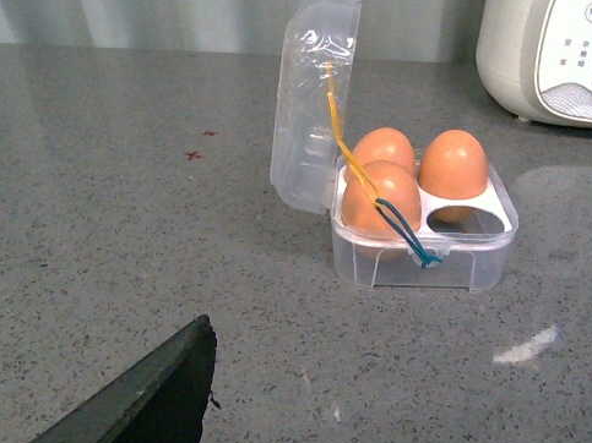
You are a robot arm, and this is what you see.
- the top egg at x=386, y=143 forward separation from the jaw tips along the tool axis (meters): 0.195
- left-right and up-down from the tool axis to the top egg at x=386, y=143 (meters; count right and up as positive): [0.001, -0.029]
